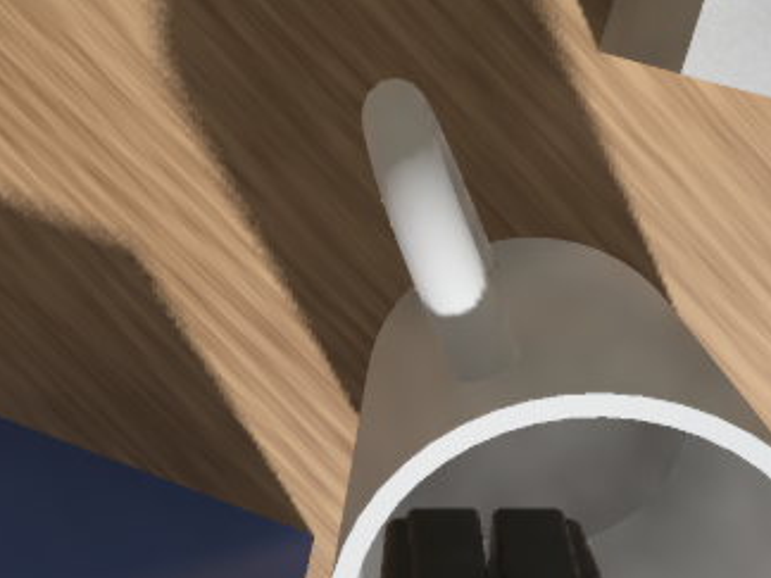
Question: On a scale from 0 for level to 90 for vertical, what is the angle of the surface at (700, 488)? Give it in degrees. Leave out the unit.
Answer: 90

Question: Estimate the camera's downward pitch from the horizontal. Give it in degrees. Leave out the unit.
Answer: 74

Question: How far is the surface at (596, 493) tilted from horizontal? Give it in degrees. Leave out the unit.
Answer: 0

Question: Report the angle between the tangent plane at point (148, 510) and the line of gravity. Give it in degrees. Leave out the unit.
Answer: 0

